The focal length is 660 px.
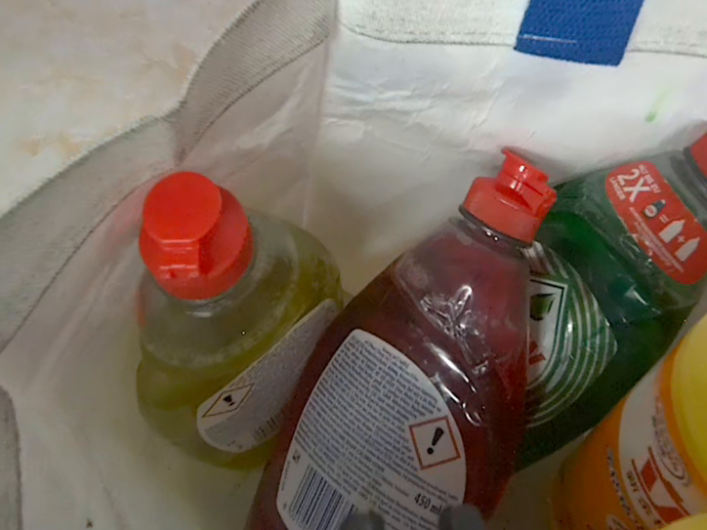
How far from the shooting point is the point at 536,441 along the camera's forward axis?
0.919 ft

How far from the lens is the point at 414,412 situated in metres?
0.253

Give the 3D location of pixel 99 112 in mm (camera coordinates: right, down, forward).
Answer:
(-170, -99, 455)

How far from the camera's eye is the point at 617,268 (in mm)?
245

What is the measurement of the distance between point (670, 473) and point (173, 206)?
14.9 cm

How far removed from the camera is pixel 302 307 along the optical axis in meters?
0.250

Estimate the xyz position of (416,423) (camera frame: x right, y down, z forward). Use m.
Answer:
(0.025, 0.053, 0.253)

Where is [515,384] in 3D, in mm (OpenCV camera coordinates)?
(64, 41, 257)

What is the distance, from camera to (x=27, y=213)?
0.150 m

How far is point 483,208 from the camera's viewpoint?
25.0cm

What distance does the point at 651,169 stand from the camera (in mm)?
237

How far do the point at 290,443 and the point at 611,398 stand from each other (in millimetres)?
131

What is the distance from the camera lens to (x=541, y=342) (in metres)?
0.262

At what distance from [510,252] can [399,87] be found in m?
0.079

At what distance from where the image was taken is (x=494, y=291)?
249 mm
